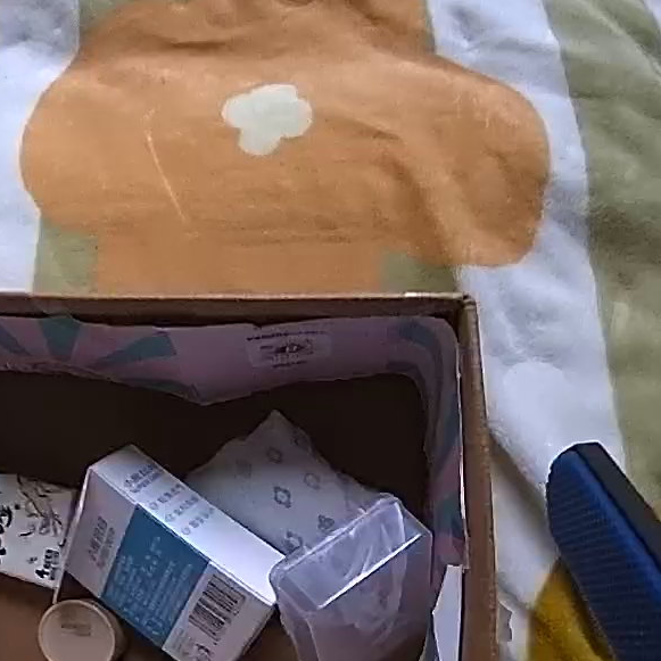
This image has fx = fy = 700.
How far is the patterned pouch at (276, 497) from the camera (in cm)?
27.2
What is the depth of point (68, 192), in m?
0.349
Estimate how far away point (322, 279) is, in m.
0.314
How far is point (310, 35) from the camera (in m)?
0.379
